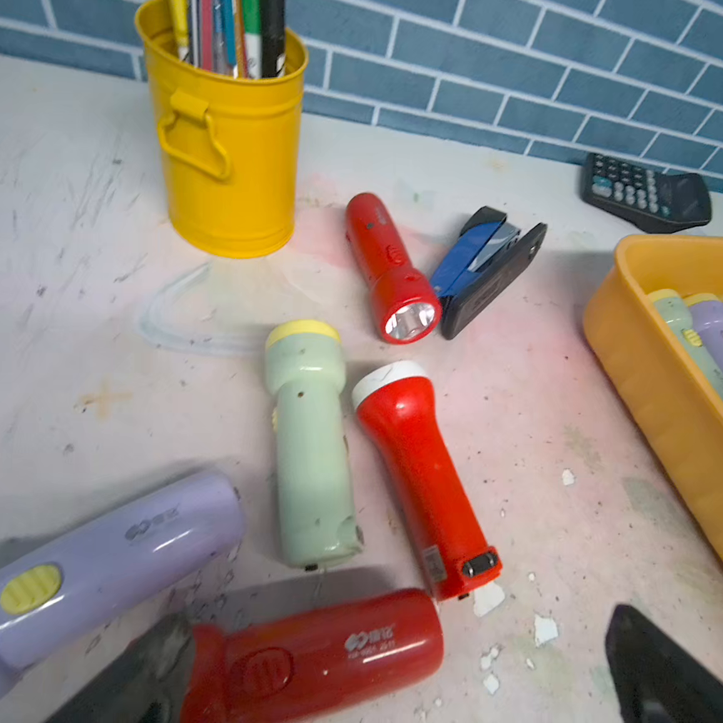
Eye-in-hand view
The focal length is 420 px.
Prompt: Give the up/down error between the gripper's forward axis and the dark red flashlight at column 319, row 656, measured in the wrist camera view. [cm]
Response: down: 7 cm

Prompt: By how much, and which way, is the dark red flashlight at column 319, row 656 off to the side of the gripper (cm)?
Response: left: 3 cm

Prompt: How far does the hand have to reach forward to get level with the dark red flashlight at column 319, row 656 (cm)?
Response: 4 cm

